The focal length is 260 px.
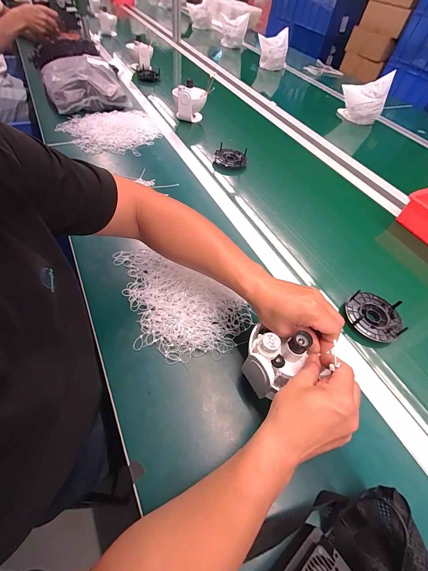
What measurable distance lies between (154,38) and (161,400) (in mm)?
2415

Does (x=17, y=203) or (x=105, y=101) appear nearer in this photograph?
(x=17, y=203)

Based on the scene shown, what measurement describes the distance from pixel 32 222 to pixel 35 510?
0.26m

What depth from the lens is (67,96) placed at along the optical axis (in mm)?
815

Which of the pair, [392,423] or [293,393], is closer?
[293,393]

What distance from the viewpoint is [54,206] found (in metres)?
0.28

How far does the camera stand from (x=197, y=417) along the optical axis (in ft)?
1.20

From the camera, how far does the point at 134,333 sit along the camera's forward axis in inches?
16.58

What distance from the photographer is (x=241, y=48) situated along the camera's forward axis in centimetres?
158.5

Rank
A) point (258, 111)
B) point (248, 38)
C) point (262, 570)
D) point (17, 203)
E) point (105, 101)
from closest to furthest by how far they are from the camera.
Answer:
point (17, 203) < point (262, 570) < point (105, 101) < point (258, 111) < point (248, 38)

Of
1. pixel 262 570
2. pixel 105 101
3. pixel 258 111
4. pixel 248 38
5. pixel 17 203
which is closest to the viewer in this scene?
pixel 17 203

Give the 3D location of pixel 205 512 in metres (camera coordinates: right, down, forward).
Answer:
(-0.008, 0.208, 0.238)

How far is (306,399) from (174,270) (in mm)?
301

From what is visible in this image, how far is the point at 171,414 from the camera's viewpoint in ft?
1.20

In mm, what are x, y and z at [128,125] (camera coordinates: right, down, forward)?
(-268, -501, 805)

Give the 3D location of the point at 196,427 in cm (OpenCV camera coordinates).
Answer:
(-2.4, 19.7, 35.8)

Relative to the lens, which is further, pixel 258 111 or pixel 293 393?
pixel 258 111

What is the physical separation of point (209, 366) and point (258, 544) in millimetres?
206

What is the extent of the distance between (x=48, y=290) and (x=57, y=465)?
18.4 cm

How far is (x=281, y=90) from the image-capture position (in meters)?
1.44

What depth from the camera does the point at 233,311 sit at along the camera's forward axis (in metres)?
0.45

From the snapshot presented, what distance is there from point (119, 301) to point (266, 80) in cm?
161.2

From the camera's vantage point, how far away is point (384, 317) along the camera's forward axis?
47.6 centimetres
